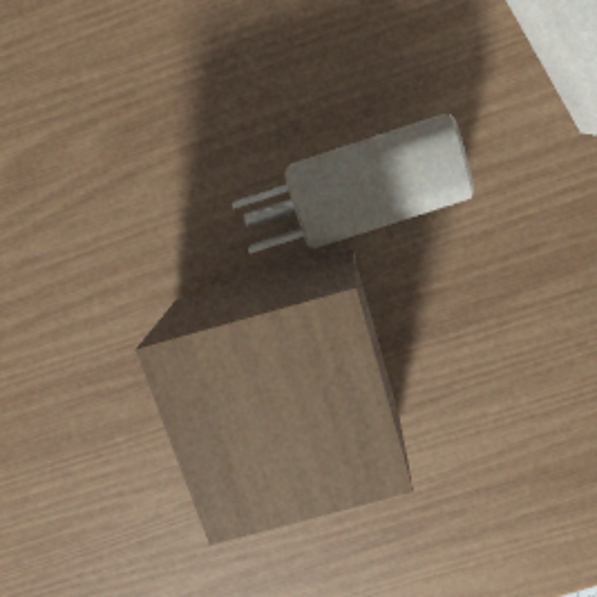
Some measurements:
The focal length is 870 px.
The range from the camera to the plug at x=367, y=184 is 0.232 m.
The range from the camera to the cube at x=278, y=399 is 0.216 m.
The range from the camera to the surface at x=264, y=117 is 0.257 m.
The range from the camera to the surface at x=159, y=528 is 0.287 m.
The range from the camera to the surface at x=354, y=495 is 0.221 m.
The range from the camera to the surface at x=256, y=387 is 0.216 m.
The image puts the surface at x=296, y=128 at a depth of 0.258 m.
